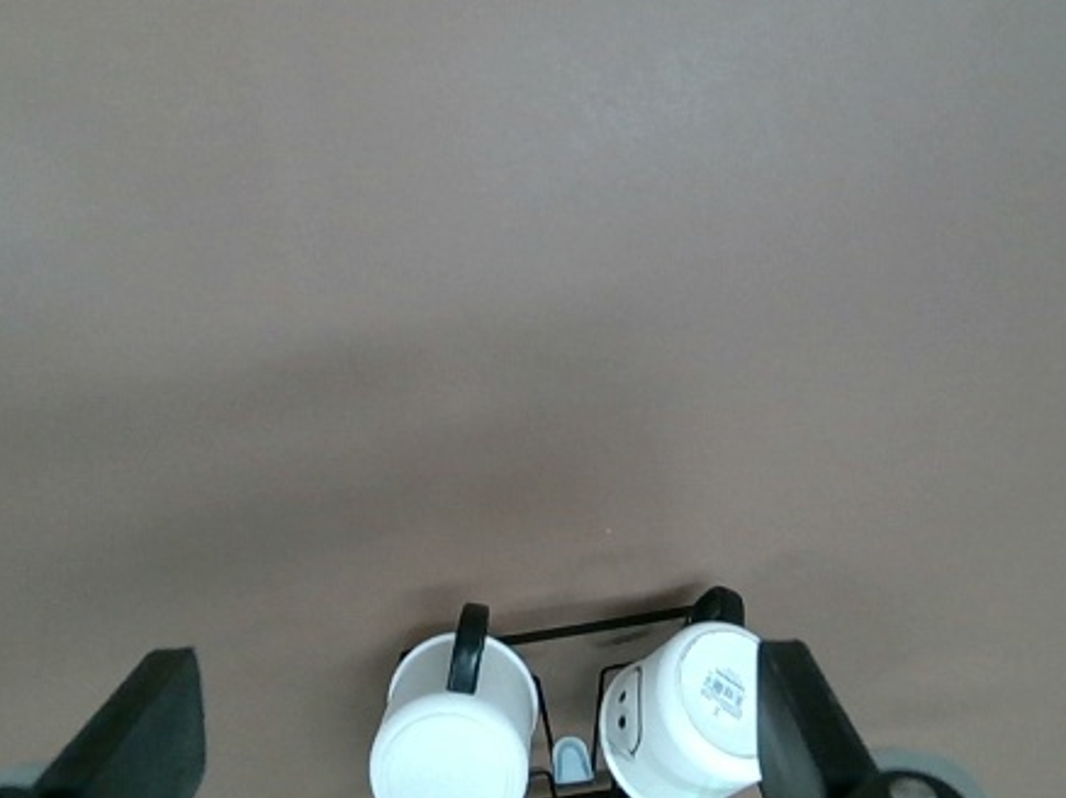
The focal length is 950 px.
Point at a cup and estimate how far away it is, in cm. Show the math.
Pixel: (453, 740)
Endpoints: (387, 709), (529, 744)
Span in pixels = sqrt((529 - 387)^2 + (744 - 709)^2) = 146 px
Real span: about 8.2 cm
Distance = focal length * real span / span in pixels = 950 * 8.2 / 146 = 53.4 cm
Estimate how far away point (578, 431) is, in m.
0.640
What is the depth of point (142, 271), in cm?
62.1
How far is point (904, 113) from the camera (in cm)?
60.9
